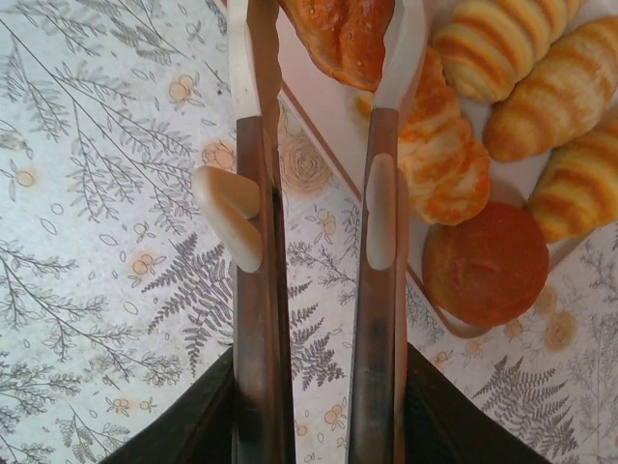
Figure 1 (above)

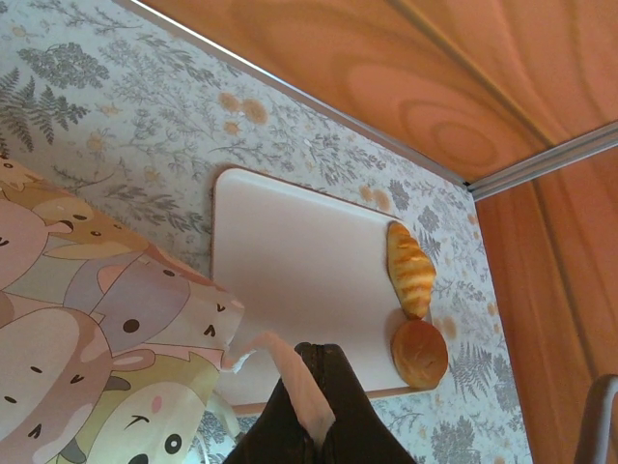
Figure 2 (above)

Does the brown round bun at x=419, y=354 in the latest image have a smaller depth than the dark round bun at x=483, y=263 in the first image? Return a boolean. False
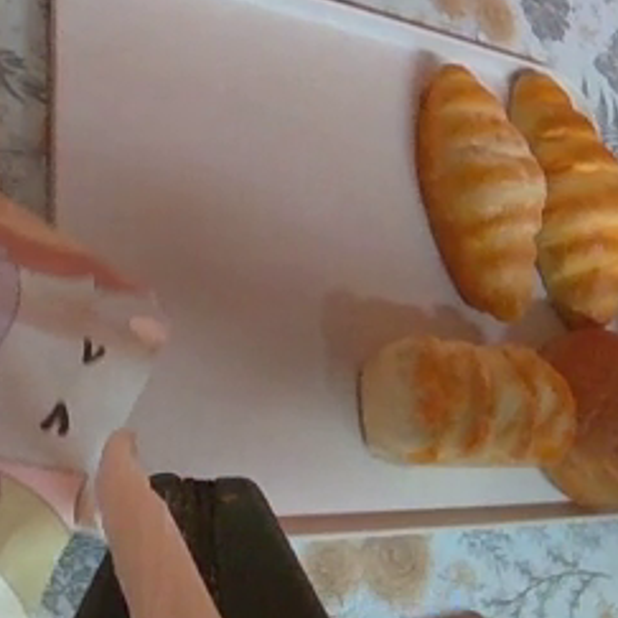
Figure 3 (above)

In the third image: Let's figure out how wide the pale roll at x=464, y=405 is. ~5.5 cm
